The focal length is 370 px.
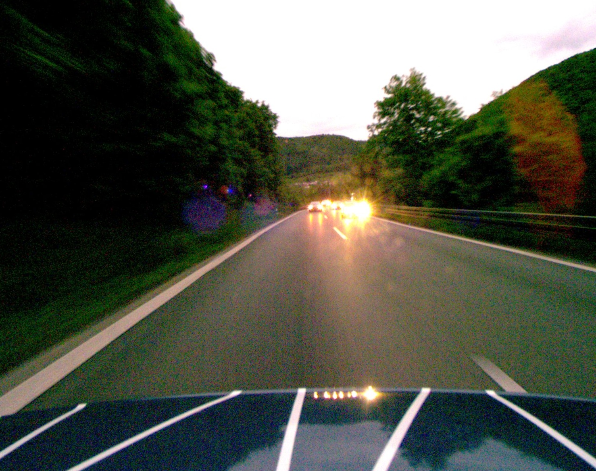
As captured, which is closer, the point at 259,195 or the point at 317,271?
the point at 317,271

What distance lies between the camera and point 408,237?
1547cm

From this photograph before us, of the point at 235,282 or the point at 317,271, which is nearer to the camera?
the point at 235,282

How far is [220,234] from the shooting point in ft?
61.1

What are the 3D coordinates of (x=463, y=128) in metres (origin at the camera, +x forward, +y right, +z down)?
(40.16, 18.66, -12.02)

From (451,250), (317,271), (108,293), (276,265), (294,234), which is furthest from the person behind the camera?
(294,234)

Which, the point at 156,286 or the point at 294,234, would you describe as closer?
the point at 156,286

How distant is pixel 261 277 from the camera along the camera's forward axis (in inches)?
327

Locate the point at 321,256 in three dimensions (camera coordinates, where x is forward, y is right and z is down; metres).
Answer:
(11.27, 0.72, 0.62)

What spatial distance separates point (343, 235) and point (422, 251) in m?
6.29

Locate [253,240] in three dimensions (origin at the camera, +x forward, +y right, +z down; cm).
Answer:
(1611, -195, 22)

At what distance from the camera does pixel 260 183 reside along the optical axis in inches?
2092

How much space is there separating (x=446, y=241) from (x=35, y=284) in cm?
1234

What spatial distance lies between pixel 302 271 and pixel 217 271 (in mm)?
2180

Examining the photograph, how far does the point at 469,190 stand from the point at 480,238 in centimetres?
1172

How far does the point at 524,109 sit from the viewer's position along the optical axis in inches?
2045

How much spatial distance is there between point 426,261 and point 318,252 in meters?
3.48

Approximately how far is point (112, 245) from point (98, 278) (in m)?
3.98

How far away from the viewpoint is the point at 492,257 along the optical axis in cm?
997

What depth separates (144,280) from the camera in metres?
7.88

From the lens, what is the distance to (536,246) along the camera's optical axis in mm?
10173

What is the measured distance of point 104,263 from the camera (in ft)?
26.9

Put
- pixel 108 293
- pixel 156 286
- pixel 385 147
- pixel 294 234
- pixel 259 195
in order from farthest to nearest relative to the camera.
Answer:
1. pixel 259 195
2. pixel 385 147
3. pixel 294 234
4. pixel 156 286
5. pixel 108 293
